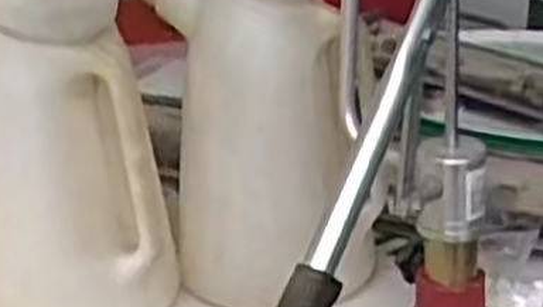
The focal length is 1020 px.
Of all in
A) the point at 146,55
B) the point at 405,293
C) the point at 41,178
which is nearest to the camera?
the point at 41,178

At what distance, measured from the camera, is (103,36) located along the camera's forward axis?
0.81m

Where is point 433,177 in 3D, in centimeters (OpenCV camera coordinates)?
(11.8, 1.8, 74.3)

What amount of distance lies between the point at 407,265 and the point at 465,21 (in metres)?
1.61

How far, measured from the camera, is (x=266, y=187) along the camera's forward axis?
2.780ft

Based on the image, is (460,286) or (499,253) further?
(499,253)

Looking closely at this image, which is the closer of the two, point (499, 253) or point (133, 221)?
point (133, 221)

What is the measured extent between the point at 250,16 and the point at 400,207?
212 mm

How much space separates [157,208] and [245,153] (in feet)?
0.28

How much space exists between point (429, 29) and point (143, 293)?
32.6 centimetres

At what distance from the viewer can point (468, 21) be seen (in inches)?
94.00

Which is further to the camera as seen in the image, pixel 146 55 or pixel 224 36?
pixel 146 55

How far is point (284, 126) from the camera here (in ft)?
2.81

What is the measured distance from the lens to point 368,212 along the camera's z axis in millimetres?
910

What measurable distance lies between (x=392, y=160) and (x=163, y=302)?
22.3cm

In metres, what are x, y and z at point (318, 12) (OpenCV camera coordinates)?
(0.040, -0.118, 0.855)

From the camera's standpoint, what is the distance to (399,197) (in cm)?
73.7

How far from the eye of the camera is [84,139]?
79.5cm

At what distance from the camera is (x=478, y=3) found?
7.482 feet

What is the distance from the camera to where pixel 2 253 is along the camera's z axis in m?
0.81

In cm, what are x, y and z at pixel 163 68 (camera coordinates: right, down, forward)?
(-17.8, -13.9, 168.9)

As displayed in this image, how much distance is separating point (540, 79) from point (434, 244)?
721 mm

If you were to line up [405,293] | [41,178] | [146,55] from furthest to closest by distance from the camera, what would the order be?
1. [146,55]
2. [405,293]
3. [41,178]
